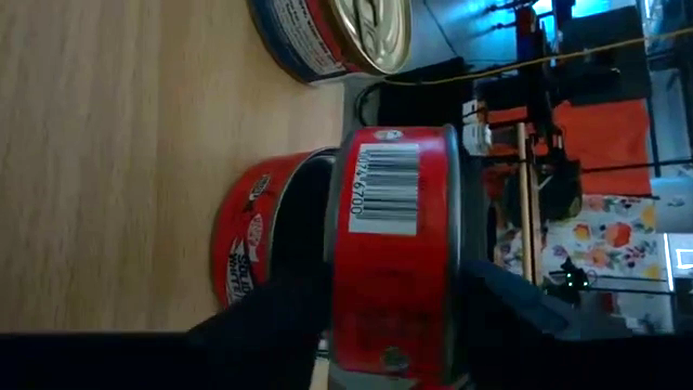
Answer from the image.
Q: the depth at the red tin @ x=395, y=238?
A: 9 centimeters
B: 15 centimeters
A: A
